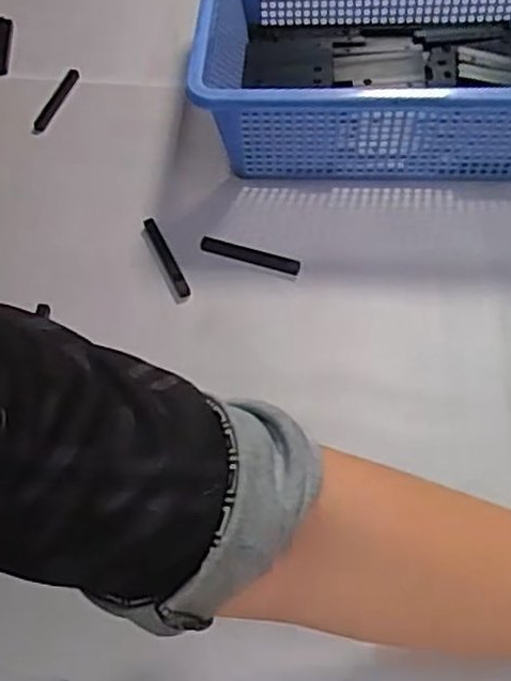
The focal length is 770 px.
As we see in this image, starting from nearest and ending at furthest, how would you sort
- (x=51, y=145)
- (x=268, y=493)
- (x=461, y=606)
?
(x=268, y=493) → (x=461, y=606) → (x=51, y=145)

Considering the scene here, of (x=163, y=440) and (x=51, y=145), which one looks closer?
(x=163, y=440)

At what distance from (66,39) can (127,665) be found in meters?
0.613

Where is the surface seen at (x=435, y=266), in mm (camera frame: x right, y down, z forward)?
(130, -53, 562)

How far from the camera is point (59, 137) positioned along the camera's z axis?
67.6 cm

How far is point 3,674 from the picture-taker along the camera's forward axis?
0.420 m

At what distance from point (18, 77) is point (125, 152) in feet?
0.470

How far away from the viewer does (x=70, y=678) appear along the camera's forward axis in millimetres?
419

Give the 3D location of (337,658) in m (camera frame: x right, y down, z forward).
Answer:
(0.043, 0.168, 0.413)

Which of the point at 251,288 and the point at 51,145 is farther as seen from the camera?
the point at 51,145

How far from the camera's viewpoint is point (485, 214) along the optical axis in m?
0.591

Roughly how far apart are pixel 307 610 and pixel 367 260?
297mm

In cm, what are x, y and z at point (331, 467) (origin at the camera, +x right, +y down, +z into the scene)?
(3.3, 5.5, 33.7)

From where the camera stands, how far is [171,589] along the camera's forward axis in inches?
11.10

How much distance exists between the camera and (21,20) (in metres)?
0.796

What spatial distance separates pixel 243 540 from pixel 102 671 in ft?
0.628

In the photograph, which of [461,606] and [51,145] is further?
[51,145]

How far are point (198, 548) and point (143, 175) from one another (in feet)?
1.440

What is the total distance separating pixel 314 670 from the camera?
16.20 inches

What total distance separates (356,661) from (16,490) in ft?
0.815

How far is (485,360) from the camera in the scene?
1.659 feet

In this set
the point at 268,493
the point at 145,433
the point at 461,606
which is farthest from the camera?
the point at 461,606

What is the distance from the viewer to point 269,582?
33.0cm
